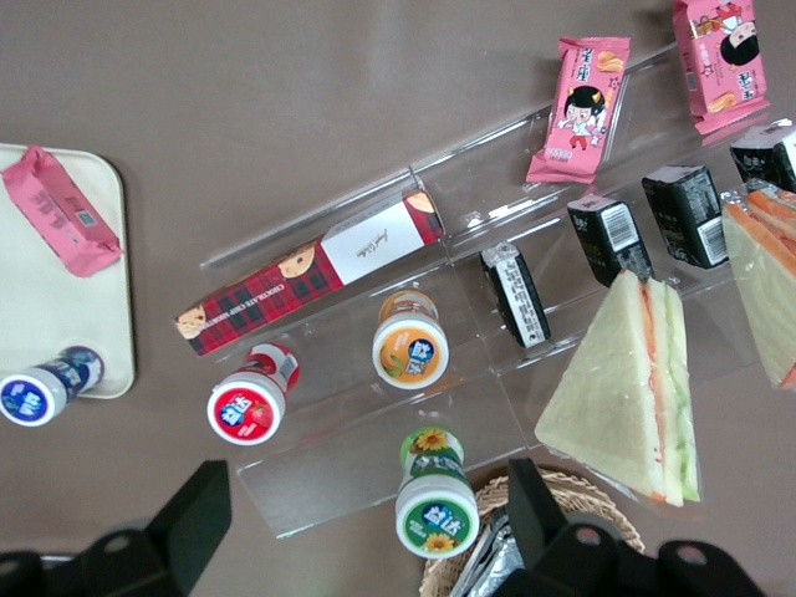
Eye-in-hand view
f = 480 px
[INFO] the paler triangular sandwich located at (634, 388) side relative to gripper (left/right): right
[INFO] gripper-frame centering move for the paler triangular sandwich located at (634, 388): right: 15 centimeters, then down: 2 centimeters
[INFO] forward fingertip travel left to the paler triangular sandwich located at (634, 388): 14 centimeters
